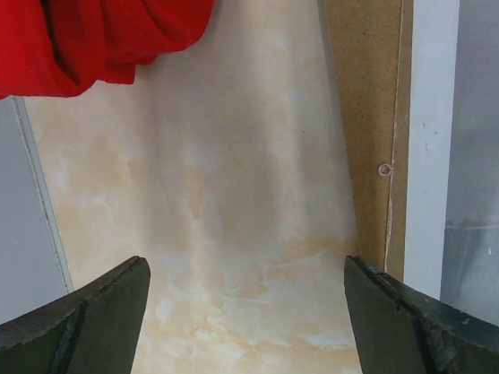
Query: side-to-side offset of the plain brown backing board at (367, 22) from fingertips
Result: 3.9 centimetres to the right
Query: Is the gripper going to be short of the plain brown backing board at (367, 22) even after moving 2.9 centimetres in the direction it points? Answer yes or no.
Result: Yes
